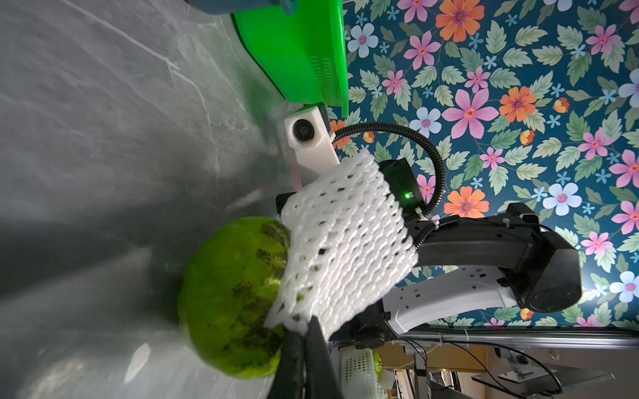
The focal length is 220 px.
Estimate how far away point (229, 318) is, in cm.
8.9
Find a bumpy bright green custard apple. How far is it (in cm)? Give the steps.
Location: (238, 263)
Edges: (180, 293), (275, 299)
Span in the image = √((275 - 180)² + (299 - 293)²) = 95 px
True span ≈ 4.2 cm
Depth = focal length × true span / span in the image = 220 × 4.2 / 95 = 9.7 cm
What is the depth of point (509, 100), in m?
0.637
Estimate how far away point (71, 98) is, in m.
0.078
